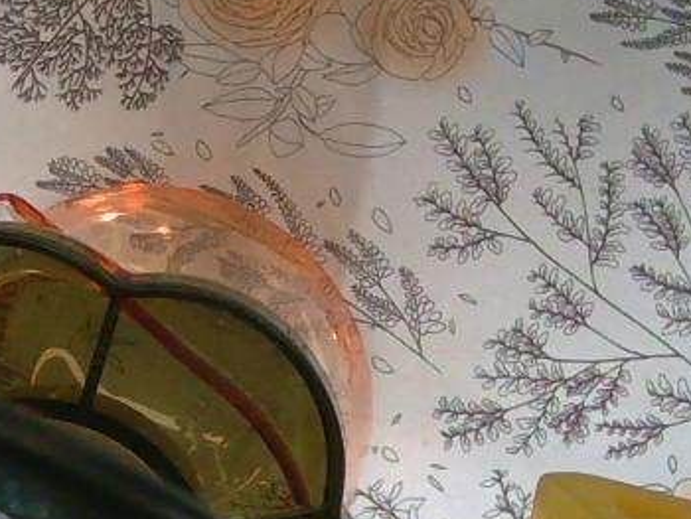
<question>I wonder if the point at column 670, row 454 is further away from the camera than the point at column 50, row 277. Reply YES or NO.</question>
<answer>YES.</answer>
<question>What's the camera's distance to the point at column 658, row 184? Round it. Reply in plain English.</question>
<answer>Close to 20 centimetres.</answer>
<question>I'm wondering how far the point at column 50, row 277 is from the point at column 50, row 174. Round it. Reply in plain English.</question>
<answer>Estimated: 10 centimetres.</answer>
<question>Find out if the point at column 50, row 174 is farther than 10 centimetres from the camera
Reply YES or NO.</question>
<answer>YES.</answer>
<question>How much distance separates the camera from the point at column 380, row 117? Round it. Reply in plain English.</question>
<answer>19 centimetres or so.</answer>
